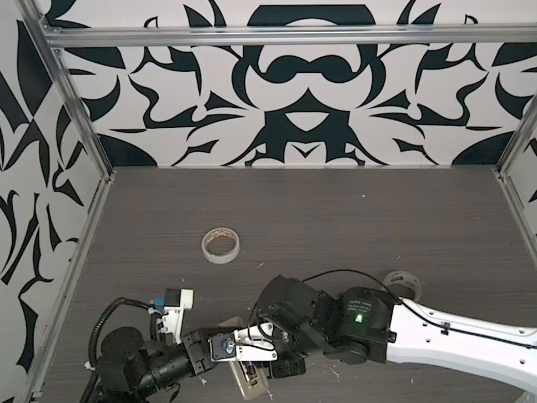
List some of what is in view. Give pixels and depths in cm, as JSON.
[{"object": "white masking tape roll", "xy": [220, 245], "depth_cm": 105.2}]
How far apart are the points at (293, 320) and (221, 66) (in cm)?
72.2
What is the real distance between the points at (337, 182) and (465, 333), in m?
0.82
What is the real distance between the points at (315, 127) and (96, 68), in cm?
56.9
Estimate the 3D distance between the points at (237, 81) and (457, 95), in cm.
57.2
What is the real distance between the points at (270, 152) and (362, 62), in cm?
36.0
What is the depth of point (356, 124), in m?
1.16
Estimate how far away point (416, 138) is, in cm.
121.0
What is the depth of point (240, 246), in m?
1.04
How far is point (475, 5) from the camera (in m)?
0.91
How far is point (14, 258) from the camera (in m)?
0.88
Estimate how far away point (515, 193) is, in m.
1.24
